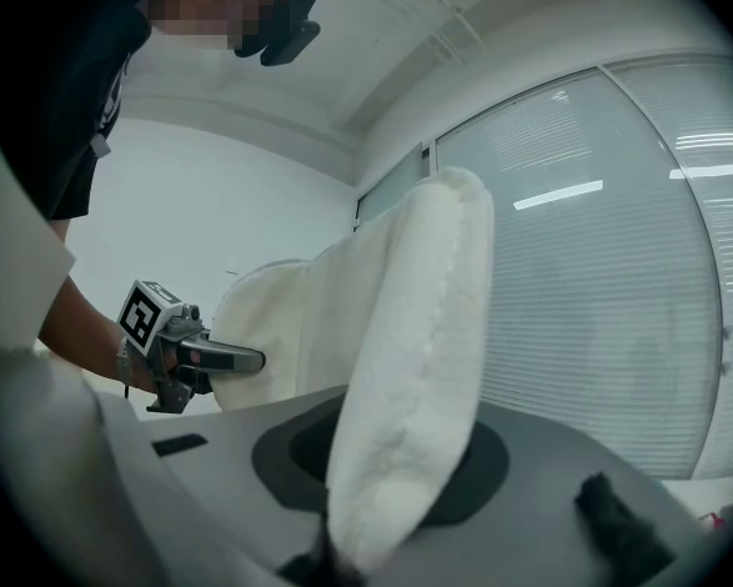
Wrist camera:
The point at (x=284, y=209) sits 5 feet from the camera.
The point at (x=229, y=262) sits 4 feet from the camera.
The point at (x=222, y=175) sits 4 feet from the camera.
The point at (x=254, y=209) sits 4 feet from the camera.
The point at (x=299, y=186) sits 5 feet from the camera.
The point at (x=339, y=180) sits 6 feet from the camera.
